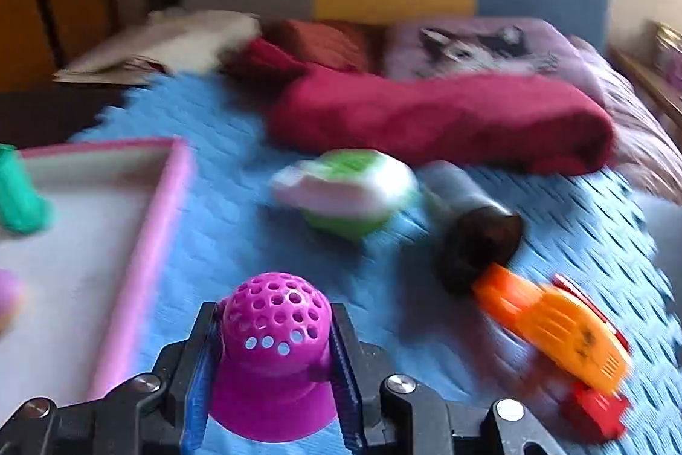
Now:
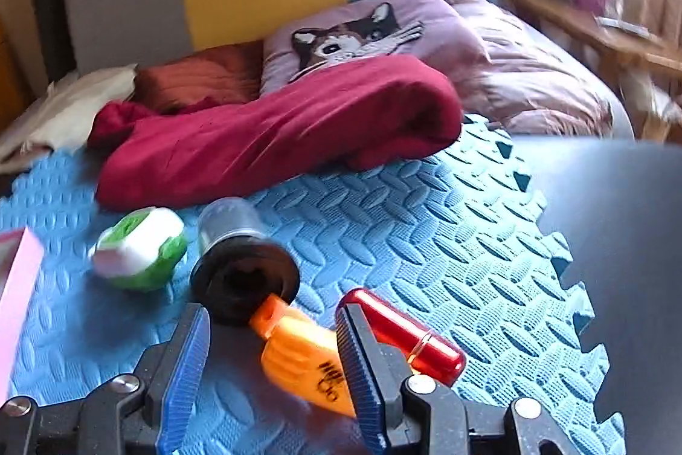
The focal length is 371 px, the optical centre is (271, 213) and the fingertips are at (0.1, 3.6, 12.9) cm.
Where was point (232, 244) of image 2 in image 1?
[493, 210]
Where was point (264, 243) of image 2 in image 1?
[513, 217]
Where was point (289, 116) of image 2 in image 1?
[481, 106]
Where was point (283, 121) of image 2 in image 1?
[477, 108]
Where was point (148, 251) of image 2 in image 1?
[390, 196]
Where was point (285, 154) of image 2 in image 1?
[478, 140]
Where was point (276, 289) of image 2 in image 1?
[502, 263]
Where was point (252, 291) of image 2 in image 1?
[482, 260]
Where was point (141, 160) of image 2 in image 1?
[329, 103]
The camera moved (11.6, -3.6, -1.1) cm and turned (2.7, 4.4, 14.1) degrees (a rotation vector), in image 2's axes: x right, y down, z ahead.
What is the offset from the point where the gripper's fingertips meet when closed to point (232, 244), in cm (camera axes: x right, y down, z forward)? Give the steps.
Match in image 1: (493, 210)
Lens distortion: too large to triangulate
Depth ≈ 18.3 cm
Right of the camera = (x − centre x) × depth / focal length = (232 − 271) × 18.3 / 371 = -1.9 cm
Down from the camera = (y − centre y) × depth / focal length = (244 − 213) × 18.3 / 371 = 1.5 cm
Offset = (right, down, depth) − fingertips = (-1.9, 1.5, 18.3) − (0.1, 3.6, 12.9) = (-2.0, -2.1, 5.4) cm
Between the fingers? no
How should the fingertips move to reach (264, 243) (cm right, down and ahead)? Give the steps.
Match in image 1: (513, 217)
Lens distortion: too large to triangulate
Depth ≈ 18.4 cm
Right of the camera = (x − centre x) × depth / focal length = (264 − 271) × 18.4 / 371 = -0.3 cm
Down from the camera = (y − centre y) × depth / focal length = (243 − 213) × 18.4 / 371 = 1.5 cm
Offset = (right, down, depth) − fingertips = (-0.3, 1.5, 18.4) − (0.1, 3.6, 12.9) = (-0.4, -2.1, 5.5) cm
Between the fingers? no
